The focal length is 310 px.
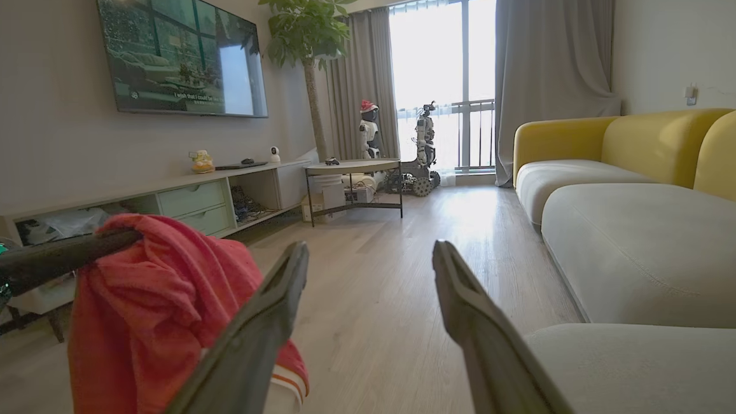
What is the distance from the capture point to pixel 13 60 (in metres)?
1.237

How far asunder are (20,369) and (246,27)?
253.1 cm

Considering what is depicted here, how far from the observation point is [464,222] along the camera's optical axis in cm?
230.0

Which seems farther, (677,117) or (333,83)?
(333,83)

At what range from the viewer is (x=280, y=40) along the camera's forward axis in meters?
2.964

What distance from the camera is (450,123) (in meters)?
4.006

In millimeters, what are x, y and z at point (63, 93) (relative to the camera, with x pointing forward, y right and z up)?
(1416, -1429, 534)

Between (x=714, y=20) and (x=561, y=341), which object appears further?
(x=714, y=20)

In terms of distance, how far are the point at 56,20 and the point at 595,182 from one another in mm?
2707

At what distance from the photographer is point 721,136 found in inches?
47.46

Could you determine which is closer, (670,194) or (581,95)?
(670,194)

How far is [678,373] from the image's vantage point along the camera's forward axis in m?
0.350

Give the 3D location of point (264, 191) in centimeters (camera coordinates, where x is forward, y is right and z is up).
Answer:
(240.8, -78.7, 11.6)

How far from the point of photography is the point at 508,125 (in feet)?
11.396

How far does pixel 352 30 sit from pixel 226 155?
245.8cm

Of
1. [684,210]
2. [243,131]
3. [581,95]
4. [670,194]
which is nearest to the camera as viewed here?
[684,210]

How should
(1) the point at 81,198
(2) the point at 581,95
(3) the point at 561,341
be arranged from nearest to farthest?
1. (3) the point at 561,341
2. (1) the point at 81,198
3. (2) the point at 581,95

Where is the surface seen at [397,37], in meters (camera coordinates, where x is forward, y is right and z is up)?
(3.945, 0.377, 2.146)

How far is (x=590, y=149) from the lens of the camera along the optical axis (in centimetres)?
249.9

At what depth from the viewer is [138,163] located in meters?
1.767

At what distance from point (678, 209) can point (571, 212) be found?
0.304 m

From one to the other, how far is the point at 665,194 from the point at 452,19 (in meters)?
3.525

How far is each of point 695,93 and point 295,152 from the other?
3.064 metres
